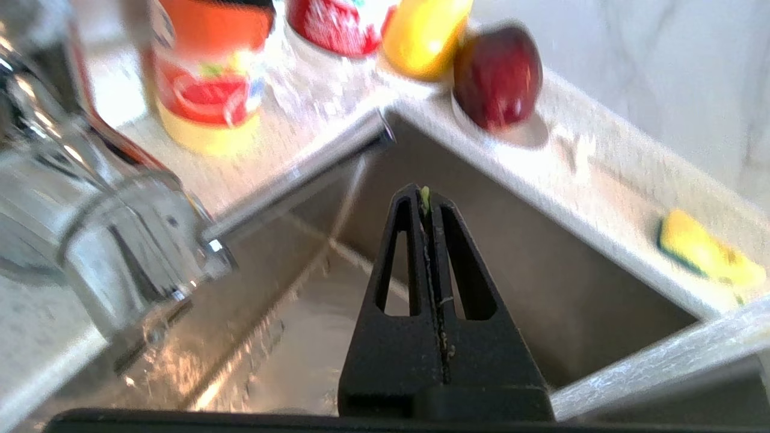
**Question:** Which one is less deep in the scene, the can at pixel (205, 78) or the apple at pixel (497, 75)?
**Answer:** The can is the nearer one.

**Question:** Edge to edge, how wide is the apple at pixel (497, 75)?
**Answer:** About 8.1 centimetres, judging by the image.

**Question:** Checking: how far is the sponge at pixel (704, 252) from my camera right now?
**Answer:** Roughly 36.0 centimetres.

